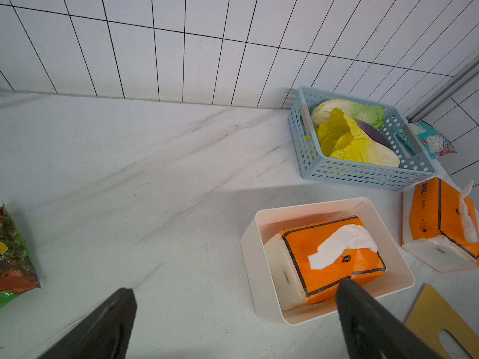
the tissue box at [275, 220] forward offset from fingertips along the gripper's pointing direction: 19 centimeters.
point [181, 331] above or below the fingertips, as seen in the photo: Below.
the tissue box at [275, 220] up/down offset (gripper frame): Down: 11 centimeters.
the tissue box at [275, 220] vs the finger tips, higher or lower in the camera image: Higher.
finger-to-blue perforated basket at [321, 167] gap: 37 centimeters.
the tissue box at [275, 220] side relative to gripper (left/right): Right.
